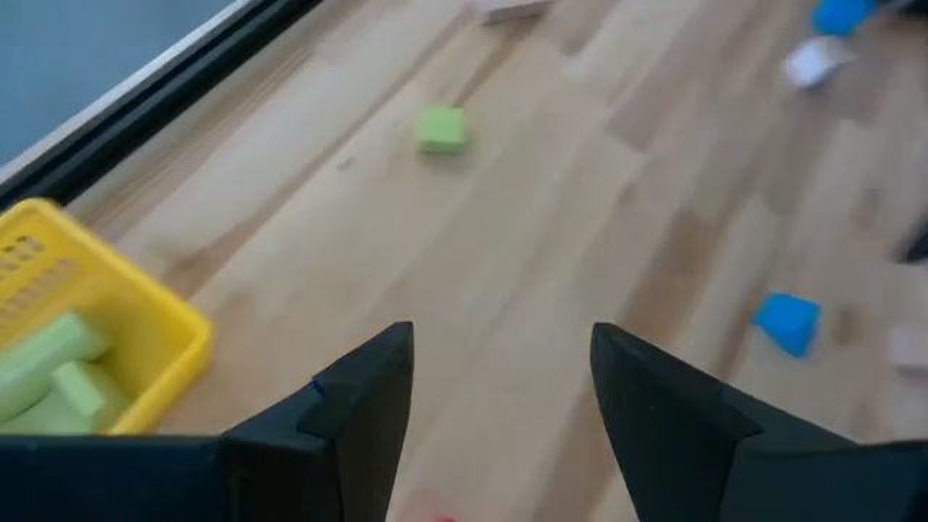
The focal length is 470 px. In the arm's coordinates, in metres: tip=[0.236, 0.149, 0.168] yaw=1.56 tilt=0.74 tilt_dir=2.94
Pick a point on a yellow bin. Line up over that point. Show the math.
Yellow bin: pixel (65, 274)
Going straight down, the gripper lands at: (432, 411)
Error right in the image ≈ -0.203 m
Error up in the image ≈ 0.065 m
Image right, in the arm's axes = (cos(yaw), sin(yaw)) = (cos(1.56), sin(1.56)) = (0.011, 1.000)
Image up, in the arm's axes = (-sin(yaw), cos(yaw)) = (-1.000, 0.011)
Move = error right · image right + error up · image up = -0.203 · (0.011, 1.000) + 0.065 · (-1.000, 0.011) = (-0.067, -0.202) m
New position = tip + move = (0.236, 0.149) + (-0.067, -0.202) = (0.169, -0.053) m
Length of the move = √((-0.067)² + (-0.202)²) = 0.213 m
Lined up already (within 0.02 m)? 0.213 ≥ 0.02, so no
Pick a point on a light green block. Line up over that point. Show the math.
Light green block: pixel (84, 384)
Going straight down, the gripper lands at: (432, 411)
Error right in the image ≈ -0.174 m
Error up in the image ≈ 0.006 m
Image right, in the arm's axes = (cos(yaw), sin(yaw)) = (cos(1.56), sin(1.56)) = (0.011, 1.000)
Image up, in the arm's axes = (-sin(yaw), cos(yaw)) = (-1.000, 0.011)
Move = error right · image right + error up · image up = -0.174 · (0.011, 1.000) + 0.006 · (-1.000, 0.011) = (-0.008, -0.174) m
New position = tip + move = (0.236, 0.149) + (-0.008, -0.174) = (0.228, -0.025) m
Length of the move = √((-0.008)² + (-0.174)²) = 0.174 m
Lined up already (within 0.02 m)? 0.174 ≥ 0.02, so no
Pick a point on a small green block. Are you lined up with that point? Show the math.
Small green block: pixel (442, 128)
Going straight down, the gripper lands at: (432, 411)
Error right in the image ≈ 0.000 m
Error up in the image ≈ 0.189 m
Image right, in the arm's axes = (cos(yaw), sin(yaw)) = (cos(1.56), sin(1.56)) = (0.011, 1.000)
Image up, in the arm's axes = (-sin(yaw), cos(yaw)) = (-1.000, 0.011)
Move = error right · image right + error up · image up = 0.000 · (0.011, 1.000) + 0.189 · (-1.000, 0.011) = (-0.189, 0.002) m
New position = tip + move = (0.236, 0.149) + (-0.189, 0.002) = (0.047, 0.151) m
Length of the move = √((-0.189)² + 0.002²) = 0.189 m
Lined up (within 0.02 m)? 0.189 ≥ 0.02, so no
